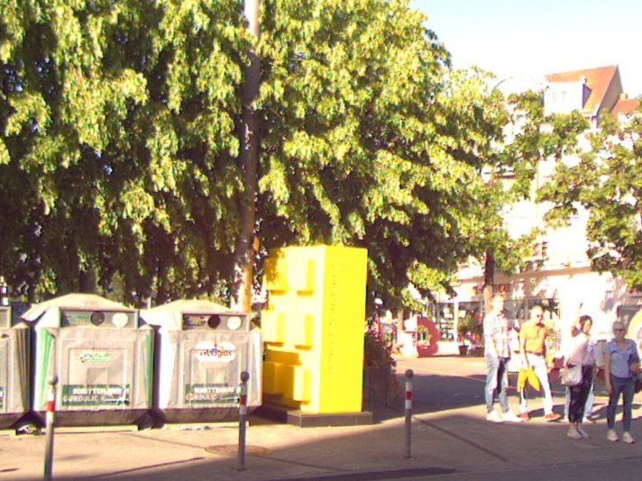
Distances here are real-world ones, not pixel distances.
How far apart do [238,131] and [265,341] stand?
3037 millimetres

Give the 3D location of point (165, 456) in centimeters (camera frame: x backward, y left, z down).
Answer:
(-975, 176, 233)

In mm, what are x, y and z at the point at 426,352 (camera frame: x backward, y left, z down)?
(-40113, -4673, 4888)

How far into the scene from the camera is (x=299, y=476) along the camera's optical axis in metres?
8.83

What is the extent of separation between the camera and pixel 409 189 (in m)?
14.0

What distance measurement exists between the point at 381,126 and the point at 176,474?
23.7ft

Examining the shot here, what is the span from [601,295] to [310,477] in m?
26.1

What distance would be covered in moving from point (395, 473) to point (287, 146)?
17.7 ft

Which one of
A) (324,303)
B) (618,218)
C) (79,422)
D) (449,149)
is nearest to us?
(79,422)

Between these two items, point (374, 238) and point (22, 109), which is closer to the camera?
point (22, 109)

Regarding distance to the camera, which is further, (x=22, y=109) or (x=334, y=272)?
(x=334, y=272)

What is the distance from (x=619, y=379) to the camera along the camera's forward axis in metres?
12.8

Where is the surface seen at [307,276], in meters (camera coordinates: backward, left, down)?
(-12.44, 0.21, 0.50)

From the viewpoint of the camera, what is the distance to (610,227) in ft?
81.5

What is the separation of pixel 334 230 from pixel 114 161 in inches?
137

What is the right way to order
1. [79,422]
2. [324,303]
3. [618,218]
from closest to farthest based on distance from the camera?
[79,422]
[324,303]
[618,218]

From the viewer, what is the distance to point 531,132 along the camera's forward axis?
110 ft

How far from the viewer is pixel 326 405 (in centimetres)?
1234

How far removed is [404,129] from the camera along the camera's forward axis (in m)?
14.1

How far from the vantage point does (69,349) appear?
1044cm

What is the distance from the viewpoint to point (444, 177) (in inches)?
542

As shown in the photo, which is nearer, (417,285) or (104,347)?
(104,347)

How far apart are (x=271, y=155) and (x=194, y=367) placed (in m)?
3.85
